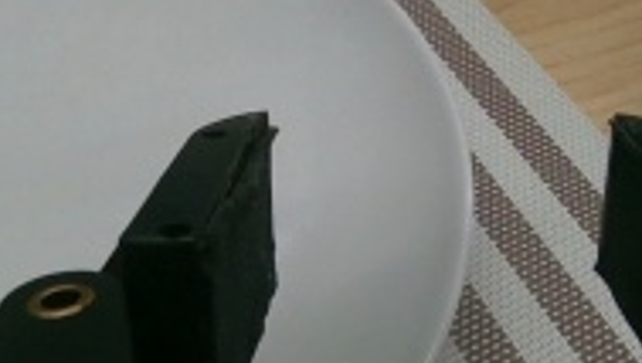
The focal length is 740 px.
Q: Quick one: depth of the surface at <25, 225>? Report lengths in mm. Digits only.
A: 164
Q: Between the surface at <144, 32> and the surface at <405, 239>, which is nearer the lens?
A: surface at <405, 239>
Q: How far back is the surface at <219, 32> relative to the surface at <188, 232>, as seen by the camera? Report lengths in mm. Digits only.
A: 126
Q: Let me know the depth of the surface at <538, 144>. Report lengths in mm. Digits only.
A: 194
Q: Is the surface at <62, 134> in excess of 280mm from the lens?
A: no
